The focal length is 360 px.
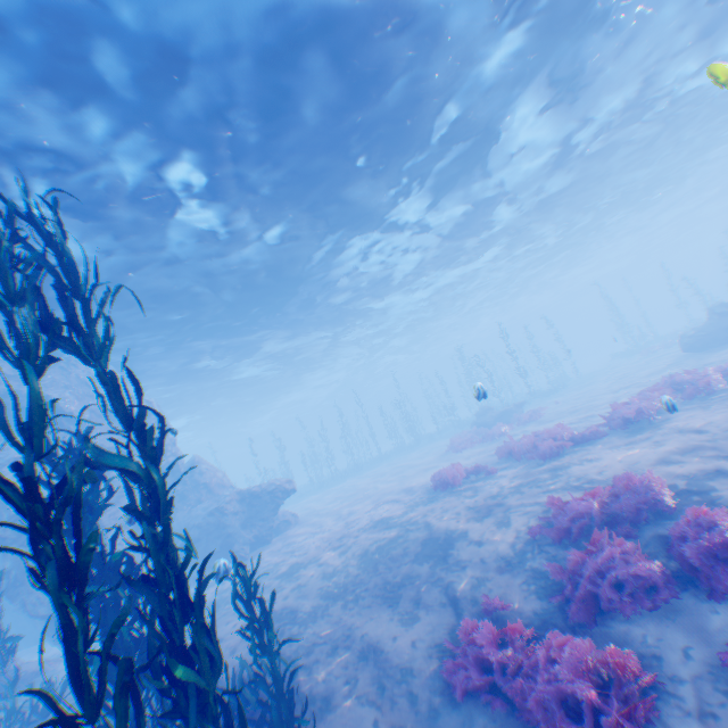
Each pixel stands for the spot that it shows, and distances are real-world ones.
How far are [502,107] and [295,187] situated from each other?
872 centimetres

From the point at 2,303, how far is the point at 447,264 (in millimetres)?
27529

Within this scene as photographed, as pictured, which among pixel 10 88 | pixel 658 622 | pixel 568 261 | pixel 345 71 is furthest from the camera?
pixel 568 261

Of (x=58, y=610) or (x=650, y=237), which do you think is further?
(x=650, y=237)

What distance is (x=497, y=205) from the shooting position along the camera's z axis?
2220 centimetres

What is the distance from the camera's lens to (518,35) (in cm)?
1151

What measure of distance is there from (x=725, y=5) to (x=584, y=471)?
18741 mm

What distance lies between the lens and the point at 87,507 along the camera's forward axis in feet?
19.9

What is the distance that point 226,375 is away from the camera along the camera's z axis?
108ft

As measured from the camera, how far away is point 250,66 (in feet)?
30.3

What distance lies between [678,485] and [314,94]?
1317cm

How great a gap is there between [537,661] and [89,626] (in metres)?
5.77

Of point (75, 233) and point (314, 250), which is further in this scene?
point (314, 250)

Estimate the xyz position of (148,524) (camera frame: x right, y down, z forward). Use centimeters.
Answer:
(-254, 190, 430)

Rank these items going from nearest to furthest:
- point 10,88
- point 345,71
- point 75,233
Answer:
point 10,88
point 345,71
point 75,233

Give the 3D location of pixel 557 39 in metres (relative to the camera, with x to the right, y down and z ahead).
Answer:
(6.52, -10.92, 12.24)

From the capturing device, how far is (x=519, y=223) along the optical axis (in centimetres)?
2634

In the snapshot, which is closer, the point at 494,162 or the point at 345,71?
the point at 345,71

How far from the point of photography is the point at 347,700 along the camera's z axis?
6.13 metres

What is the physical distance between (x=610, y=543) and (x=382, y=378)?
72.9 meters

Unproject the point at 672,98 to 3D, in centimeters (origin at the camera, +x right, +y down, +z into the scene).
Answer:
(1579, -1358, 1861)

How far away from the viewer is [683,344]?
22.1 metres

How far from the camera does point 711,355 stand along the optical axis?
1878 centimetres
